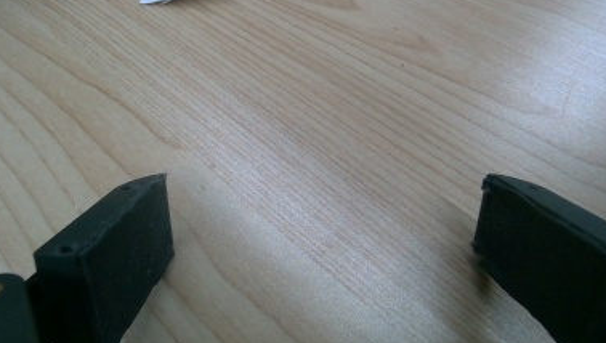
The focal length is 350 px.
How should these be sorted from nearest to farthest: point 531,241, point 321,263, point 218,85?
point 531,241, point 321,263, point 218,85

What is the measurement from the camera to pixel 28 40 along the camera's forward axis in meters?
0.134

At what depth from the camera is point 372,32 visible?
0.458 ft

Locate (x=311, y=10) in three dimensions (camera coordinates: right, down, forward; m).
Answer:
(0.004, -0.067, 0.145)

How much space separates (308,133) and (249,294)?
0.176 feet

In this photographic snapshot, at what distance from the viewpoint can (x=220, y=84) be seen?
126mm

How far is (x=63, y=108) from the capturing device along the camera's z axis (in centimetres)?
11.9

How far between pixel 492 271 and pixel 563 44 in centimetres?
10.4

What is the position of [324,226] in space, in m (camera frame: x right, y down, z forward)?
(0.006, 0.016, 0.101)

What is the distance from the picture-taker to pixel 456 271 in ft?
0.315

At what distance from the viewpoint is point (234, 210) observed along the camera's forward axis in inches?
4.06

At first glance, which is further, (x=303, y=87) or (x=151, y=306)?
(x=303, y=87)

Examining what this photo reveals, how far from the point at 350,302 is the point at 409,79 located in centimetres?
8.2

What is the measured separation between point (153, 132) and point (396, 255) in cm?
8.6

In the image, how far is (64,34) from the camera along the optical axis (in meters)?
0.136

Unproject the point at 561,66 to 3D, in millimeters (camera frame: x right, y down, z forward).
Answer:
(98, -40, 133)

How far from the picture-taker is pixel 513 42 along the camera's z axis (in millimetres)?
139

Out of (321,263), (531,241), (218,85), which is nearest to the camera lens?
(531,241)

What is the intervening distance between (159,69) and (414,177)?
99 mm

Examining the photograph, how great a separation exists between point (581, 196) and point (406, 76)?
0.067 metres

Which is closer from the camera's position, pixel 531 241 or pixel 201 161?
pixel 531 241

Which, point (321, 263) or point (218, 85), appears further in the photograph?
point (218, 85)

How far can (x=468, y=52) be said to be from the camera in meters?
0.135
